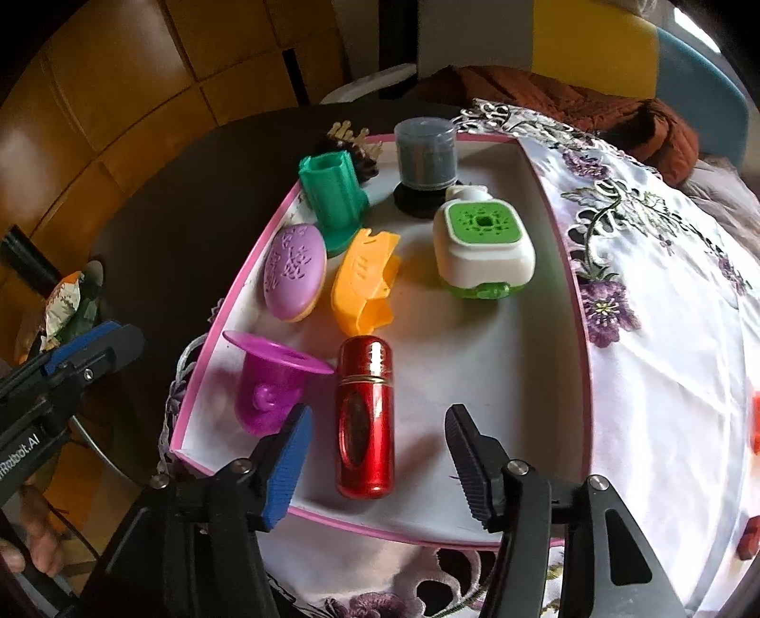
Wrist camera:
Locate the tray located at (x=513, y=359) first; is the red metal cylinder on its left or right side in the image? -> left
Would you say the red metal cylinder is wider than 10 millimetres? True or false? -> true
